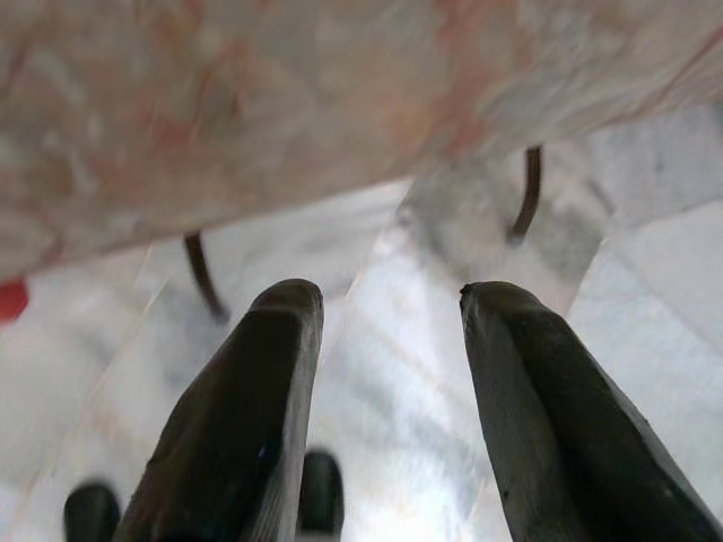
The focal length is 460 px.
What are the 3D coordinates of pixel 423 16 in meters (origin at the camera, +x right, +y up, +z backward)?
(0.033, 0.137, -0.247)

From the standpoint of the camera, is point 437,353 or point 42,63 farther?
point 437,353

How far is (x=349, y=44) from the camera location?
0.251 m

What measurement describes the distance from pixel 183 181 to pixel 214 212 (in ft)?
0.239

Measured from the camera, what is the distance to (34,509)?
23.76 inches

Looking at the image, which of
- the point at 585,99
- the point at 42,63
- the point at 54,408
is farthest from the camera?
the point at 54,408

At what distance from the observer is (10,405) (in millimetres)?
624

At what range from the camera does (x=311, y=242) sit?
688 mm

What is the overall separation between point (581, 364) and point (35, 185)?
13.03 inches

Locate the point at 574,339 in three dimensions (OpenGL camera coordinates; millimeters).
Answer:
(34, -11, -71)

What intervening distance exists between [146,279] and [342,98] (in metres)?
0.491

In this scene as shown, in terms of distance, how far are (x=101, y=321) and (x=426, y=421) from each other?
49.0cm

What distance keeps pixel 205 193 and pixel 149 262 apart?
0.354m

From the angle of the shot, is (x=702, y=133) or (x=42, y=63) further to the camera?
(x=702, y=133)

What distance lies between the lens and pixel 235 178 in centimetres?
36.4

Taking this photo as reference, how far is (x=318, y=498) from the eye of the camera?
0.583 meters

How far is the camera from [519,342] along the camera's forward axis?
0.071 m

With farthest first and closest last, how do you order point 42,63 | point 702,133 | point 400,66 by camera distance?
point 702,133 > point 400,66 > point 42,63

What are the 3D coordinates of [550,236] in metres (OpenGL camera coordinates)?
(0.294, 0.047, -0.706)

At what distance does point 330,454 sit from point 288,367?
624 millimetres

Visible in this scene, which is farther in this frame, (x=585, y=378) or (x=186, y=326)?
(x=186, y=326)

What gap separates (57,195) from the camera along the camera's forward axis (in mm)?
304

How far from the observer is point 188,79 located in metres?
0.238
